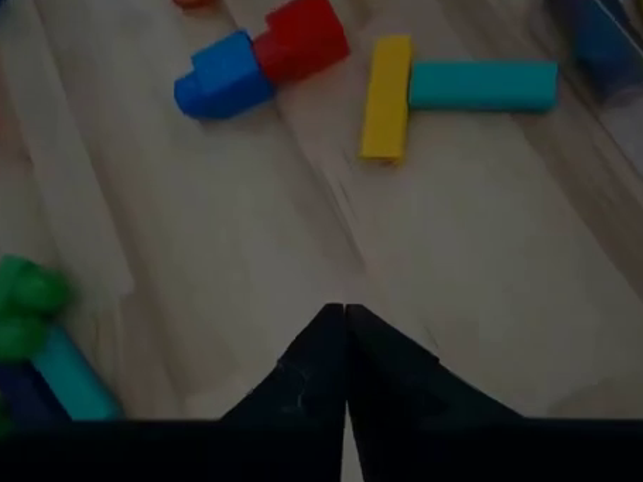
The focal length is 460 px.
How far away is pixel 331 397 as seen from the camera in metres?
0.063

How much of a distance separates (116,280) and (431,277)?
0.664 feet

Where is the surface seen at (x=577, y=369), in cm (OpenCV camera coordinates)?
(12.6, 6.4, 23.1)

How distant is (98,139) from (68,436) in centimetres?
33.6

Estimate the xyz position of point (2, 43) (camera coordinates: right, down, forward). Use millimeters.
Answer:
(-266, -164, 367)

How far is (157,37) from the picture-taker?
330mm

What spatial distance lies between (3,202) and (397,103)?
297 millimetres

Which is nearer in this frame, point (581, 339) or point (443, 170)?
point (581, 339)

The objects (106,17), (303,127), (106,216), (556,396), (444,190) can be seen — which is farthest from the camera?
(106,17)

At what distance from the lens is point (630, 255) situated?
23.5 centimetres

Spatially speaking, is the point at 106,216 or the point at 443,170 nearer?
the point at 443,170

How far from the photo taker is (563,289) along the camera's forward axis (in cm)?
23.9

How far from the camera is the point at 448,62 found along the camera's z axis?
26.1cm

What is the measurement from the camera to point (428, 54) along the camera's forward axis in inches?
11.00

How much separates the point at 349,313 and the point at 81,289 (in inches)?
10.48

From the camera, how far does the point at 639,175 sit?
241 mm

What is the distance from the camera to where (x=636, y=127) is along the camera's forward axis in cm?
24.5

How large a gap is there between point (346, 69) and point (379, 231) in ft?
0.349

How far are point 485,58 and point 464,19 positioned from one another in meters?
0.030

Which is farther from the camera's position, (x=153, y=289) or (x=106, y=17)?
(x=106, y=17)

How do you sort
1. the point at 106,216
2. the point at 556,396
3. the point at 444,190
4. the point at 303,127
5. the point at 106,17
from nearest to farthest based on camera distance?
the point at 556,396, the point at 444,190, the point at 303,127, the point at 106,216, the point at 106,17

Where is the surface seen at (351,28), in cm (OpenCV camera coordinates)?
(1.9, -13.6, 29.5)

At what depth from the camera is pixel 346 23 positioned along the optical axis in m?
0.296
